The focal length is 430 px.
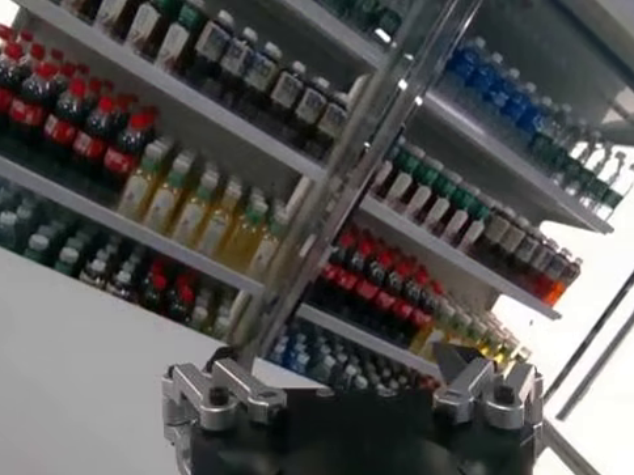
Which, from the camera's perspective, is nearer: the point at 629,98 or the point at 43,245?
the point at 43,245

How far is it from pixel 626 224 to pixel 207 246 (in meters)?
1.971

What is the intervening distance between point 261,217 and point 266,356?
372 mm

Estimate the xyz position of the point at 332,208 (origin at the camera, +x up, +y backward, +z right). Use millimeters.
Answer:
(72, -1101, 38)

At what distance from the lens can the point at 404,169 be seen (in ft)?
4.183

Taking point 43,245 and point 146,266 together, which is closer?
point 43,245

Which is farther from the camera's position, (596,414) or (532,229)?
(596,414)

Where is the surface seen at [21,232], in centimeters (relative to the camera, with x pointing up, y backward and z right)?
(1.3, -109.1, -74.7)

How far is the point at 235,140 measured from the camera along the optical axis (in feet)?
4.726

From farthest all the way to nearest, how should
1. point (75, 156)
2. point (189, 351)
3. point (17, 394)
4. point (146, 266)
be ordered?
point (146, 266) > point (75, 156) > point (189, 351) > point (17, 394)

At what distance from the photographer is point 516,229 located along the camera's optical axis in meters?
1.396

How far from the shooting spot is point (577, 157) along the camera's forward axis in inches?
55.71

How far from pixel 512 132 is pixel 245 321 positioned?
100.9 centimetres

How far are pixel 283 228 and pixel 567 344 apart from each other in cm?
178.1

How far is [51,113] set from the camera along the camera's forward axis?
1024mm

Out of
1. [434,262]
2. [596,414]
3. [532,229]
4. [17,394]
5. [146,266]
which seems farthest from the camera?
[596,414]

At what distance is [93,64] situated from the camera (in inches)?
50.24

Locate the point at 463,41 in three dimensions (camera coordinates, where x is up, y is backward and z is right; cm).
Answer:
(57.9, -127.5, 43.1)

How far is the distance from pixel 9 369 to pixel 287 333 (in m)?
1.057

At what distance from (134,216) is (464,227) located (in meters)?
0.972

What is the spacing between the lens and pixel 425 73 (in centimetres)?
105.2

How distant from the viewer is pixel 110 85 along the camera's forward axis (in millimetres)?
1256

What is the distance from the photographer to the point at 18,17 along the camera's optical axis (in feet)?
4.070
